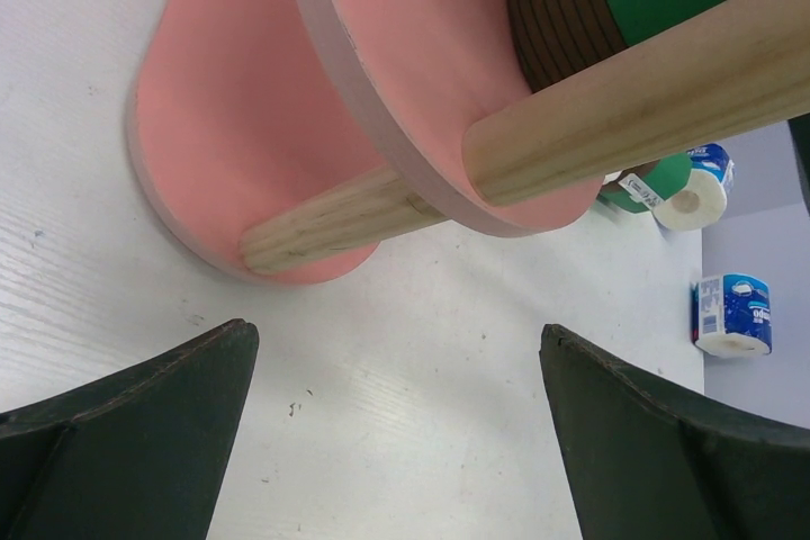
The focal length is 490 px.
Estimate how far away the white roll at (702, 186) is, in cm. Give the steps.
True size: about 13.9 cm
Opposite edges: (675, 230), (725, 152)
Size in the image = sqrt((725 - 675)^2 + (230 - 152)^2) = 93 px
Distance from the camera = focal length * true size / size in the image = 490 * 13.9 / 93 = 73.2 cm
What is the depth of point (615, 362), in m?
0.107
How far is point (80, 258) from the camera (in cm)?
24.6
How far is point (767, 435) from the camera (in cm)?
6.5
